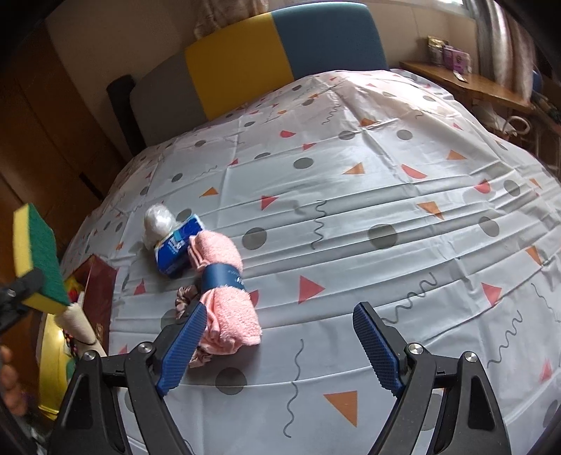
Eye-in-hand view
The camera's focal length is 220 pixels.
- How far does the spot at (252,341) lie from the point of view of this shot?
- ~15.1 centimetres
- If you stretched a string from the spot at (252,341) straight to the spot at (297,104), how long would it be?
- ~50.0 centimetres
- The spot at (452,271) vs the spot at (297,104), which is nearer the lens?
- The spot at (452,271)
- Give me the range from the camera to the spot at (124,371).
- ~5.3 centimetres
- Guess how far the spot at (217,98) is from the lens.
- ~68.1 centimetres
